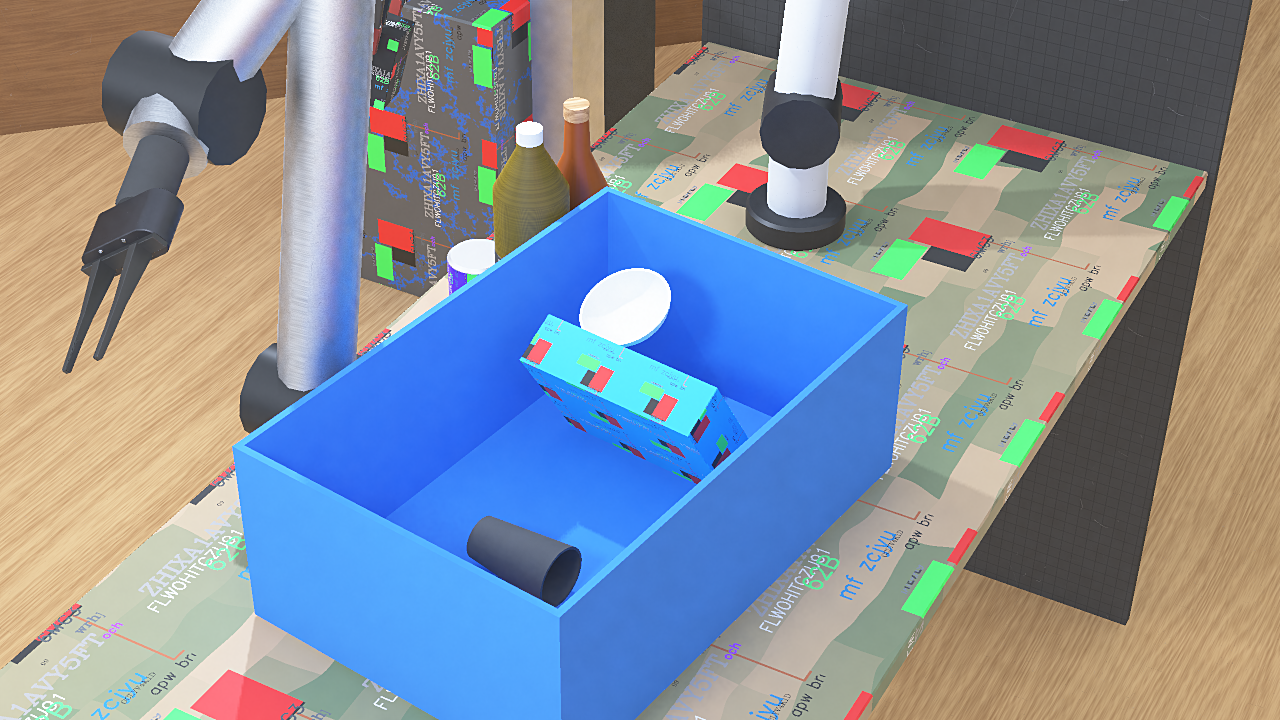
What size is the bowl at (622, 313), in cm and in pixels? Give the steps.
Actual span ≈ 8.7 cm
Endpoints: (611, 340), (642, 268)
Apparent span = √((642 − 611)² + (340 − 268)²) = 78 px
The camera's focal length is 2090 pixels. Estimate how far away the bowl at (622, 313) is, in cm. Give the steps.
Distance = focal length × actual span ÷ apparent span = 2090 × 8.7 ÷ 78 = 233.1 cm
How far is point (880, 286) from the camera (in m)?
2.644
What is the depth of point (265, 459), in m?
2.000
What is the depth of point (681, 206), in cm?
279.3
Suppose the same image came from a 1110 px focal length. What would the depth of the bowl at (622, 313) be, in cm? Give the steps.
Distance = focal length × actual span ÷ apparent span = 1110 × 8.7 ÷ 78 = 123.8 cm
